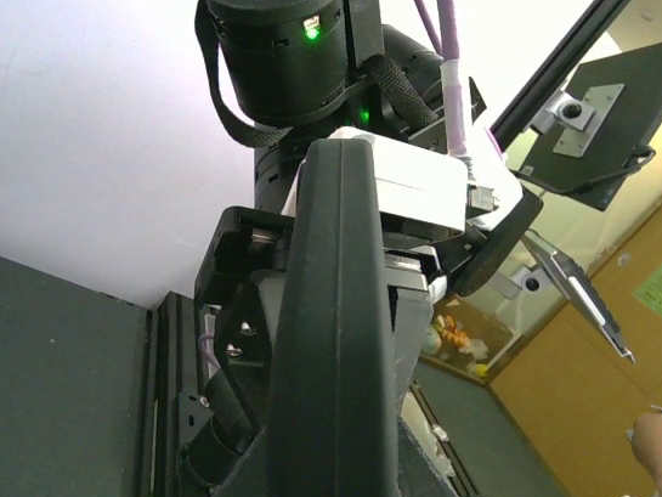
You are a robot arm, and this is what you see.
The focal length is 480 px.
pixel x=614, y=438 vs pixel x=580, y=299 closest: Pixel x=580, y=299
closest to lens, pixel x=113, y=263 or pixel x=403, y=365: Pixel x=403, y=365
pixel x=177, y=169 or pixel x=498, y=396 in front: Pixel x=177, y=169
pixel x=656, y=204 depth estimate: 3247 millimeters
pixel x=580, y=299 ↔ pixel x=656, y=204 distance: 3239 millimeters
